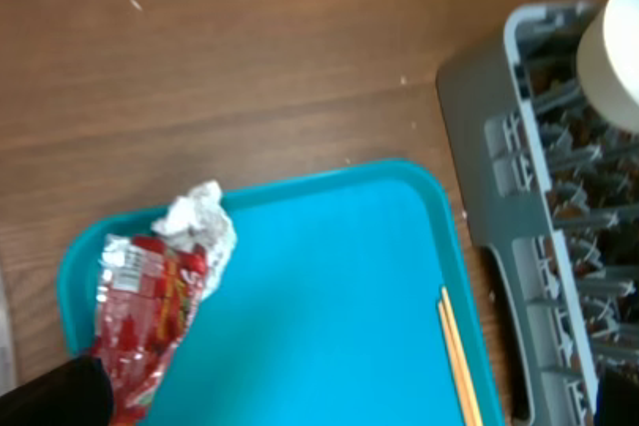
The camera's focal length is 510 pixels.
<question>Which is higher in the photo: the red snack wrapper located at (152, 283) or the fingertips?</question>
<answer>The red snack wrapper located at (152, 283)</answer>
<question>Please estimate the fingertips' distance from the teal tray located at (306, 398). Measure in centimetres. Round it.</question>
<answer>Around 33 cm</answer>
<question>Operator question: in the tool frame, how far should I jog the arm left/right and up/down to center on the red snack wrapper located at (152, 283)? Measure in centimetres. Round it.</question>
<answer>Left 14 cm, then down 13 cm</answer>
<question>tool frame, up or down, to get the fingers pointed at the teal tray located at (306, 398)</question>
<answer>Down</answer>
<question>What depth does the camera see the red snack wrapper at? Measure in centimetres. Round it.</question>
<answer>Around 35 cm</answer>
